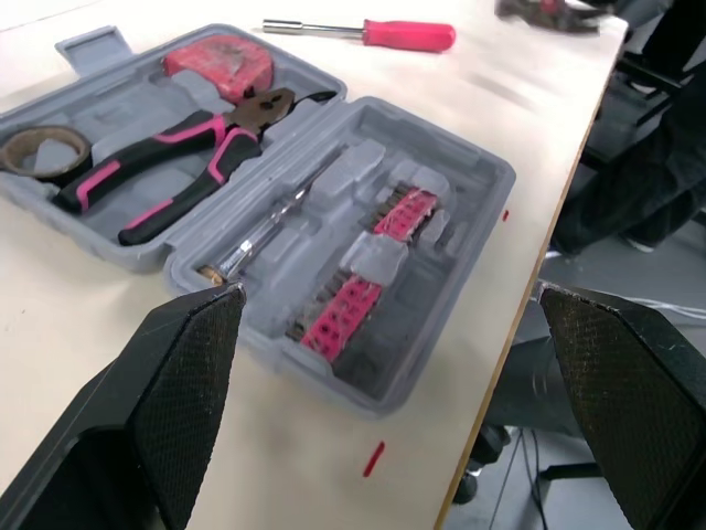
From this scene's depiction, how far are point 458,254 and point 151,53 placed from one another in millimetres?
239

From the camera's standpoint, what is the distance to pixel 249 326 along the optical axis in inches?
7.48

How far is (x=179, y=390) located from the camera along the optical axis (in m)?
0.066

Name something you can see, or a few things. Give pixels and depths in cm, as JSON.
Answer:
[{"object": "slim metal driver", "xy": [258, 228], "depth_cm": 22.5}, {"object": "pink-handled screwdriver", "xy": [375, 32], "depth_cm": 38.5}]

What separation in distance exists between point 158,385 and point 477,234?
217mm

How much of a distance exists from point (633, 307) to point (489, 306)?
0.559 feet

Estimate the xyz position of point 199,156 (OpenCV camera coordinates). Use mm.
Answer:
(-90, -62, 252)

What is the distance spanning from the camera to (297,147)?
0.857ft

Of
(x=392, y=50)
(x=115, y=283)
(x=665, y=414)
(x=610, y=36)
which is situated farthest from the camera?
(x=610, y=36)

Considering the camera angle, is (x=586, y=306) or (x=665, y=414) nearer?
(x=665, y=414)

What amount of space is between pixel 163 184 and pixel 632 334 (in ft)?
0.740

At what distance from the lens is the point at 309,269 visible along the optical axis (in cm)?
21.8

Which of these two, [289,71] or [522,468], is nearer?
[289,71]

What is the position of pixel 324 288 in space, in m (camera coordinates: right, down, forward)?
(-0.014, 0.012, 0.210)

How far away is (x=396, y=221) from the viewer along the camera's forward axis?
0.241 metres

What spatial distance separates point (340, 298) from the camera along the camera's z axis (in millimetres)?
203

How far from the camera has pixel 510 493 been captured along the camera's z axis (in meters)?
0.890

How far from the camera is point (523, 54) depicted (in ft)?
1.473
